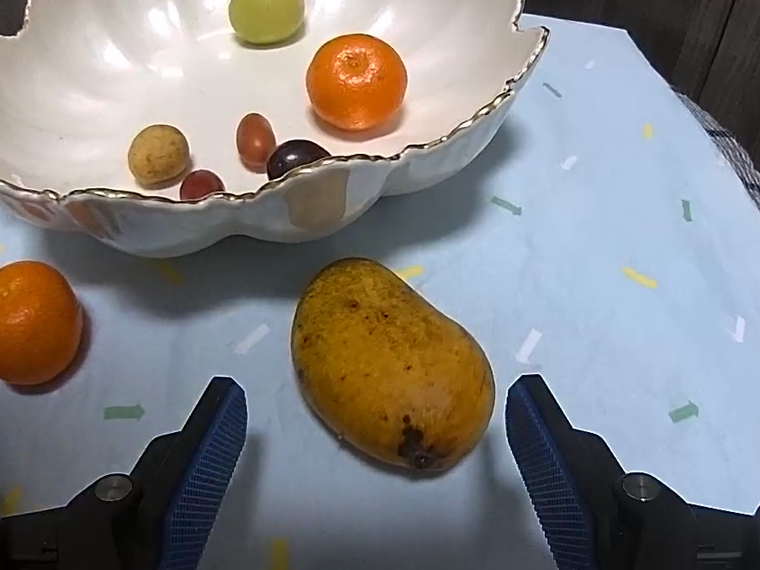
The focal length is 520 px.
Imagine wiping the image blank with a sideways stroke beginning at the left border. Does the green fruit seen at <262, 8> vanish ahead of the centre point?
a. yes
b. no
a.
Suppose someone exchanges the positions of the mango and the green fruit seen at <262, 8>; where would the green fruit seen at <262, 8> sit relative to the mango in the photo, right or left?
a. left
b. right
b.
Swinging the camera right or left would put the white scalloped bowl seen at <131, 50> closer to the centre of view. Which is it?
a. left
b. right
a.
Scanning this photo from bottom to top, which of the green fruit seen at <262, 8> or the mango do you reach last?
a. the mango
b. the green fruit
b.
Which side edge of the image, left or right, would the white scalloped bowl seen at <131, 50> reach if pushed sideways along the longest route out?
a. left
b. right
b.
Subtracting the camera distance of the mango from that of the green fruit seen at <262, 8>, is the result positive or negative?
a. negative
b. positive
b.
